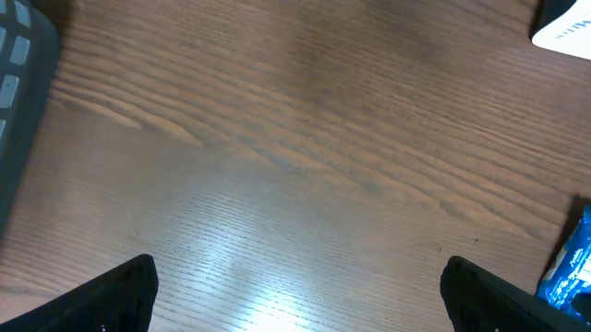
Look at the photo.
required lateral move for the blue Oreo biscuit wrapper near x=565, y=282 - Right
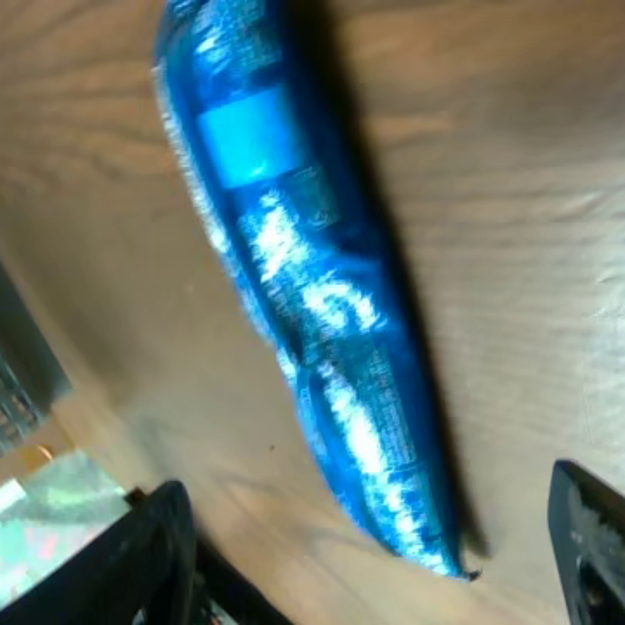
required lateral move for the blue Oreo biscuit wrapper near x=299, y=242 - Left
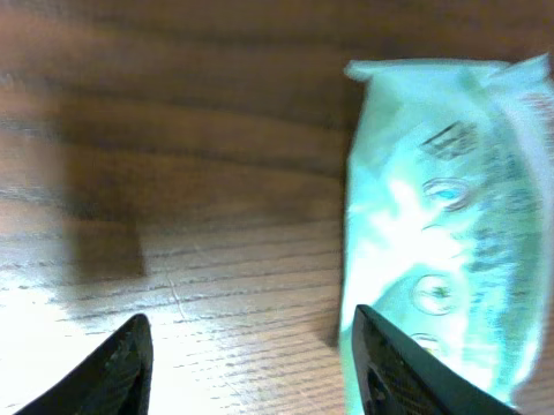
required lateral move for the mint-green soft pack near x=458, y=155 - Right
